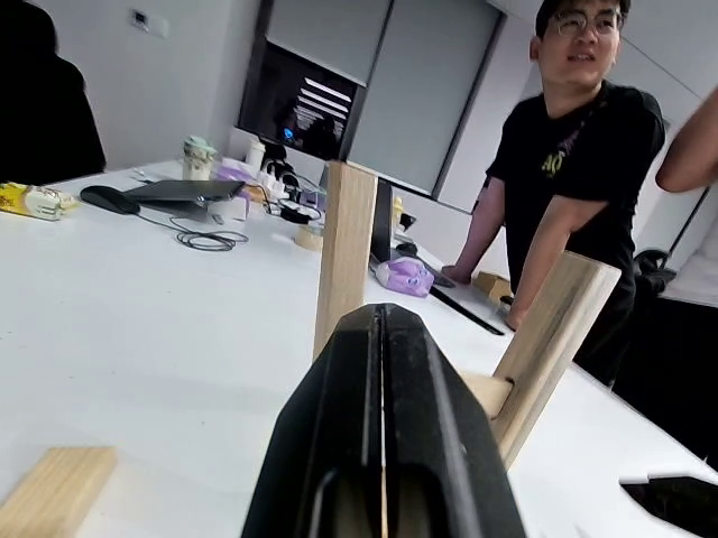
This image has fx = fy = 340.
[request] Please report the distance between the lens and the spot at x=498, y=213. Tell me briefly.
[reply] Close to 108.6 cm.
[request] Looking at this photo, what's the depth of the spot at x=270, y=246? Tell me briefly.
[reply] 81.4 cm, roughly.
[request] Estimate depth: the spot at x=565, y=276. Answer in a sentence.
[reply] The camera is 22.3 cm from the spot at x=565, y=276.
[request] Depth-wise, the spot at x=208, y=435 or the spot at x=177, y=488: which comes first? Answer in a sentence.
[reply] Pretty sure it's the spot at x=177, y=488.
